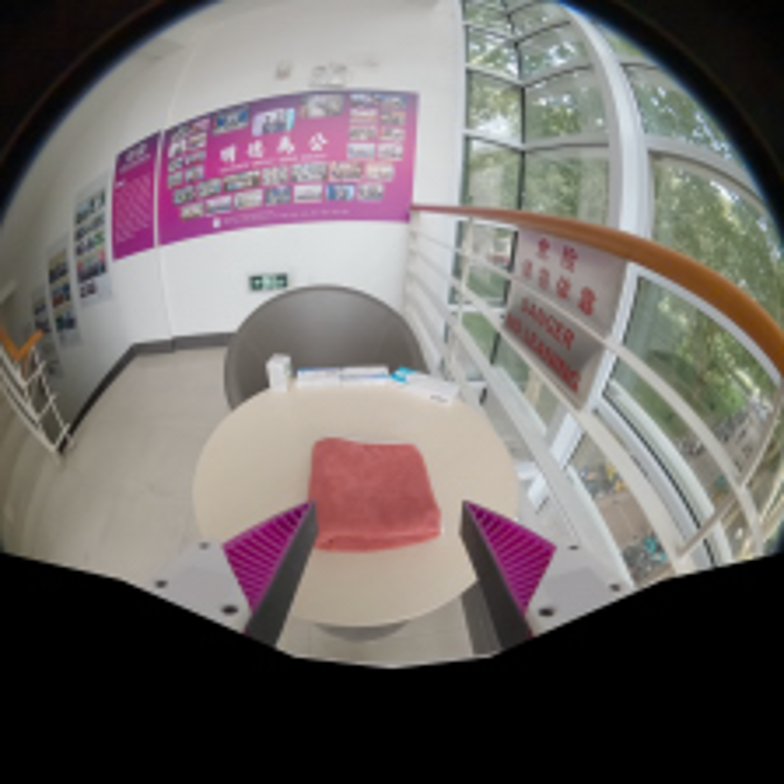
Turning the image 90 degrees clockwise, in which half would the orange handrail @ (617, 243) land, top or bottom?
Bottom.

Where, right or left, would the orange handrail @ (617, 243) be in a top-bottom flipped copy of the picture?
Right.

